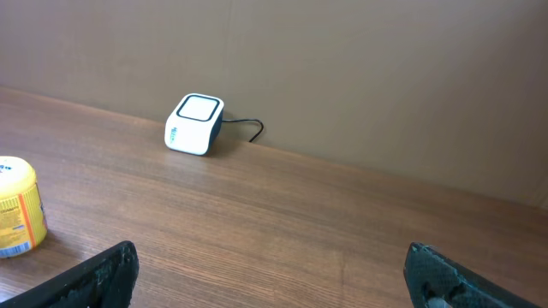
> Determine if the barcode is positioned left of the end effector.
yep
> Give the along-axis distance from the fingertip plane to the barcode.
The barcode: 13.8 centimeters.
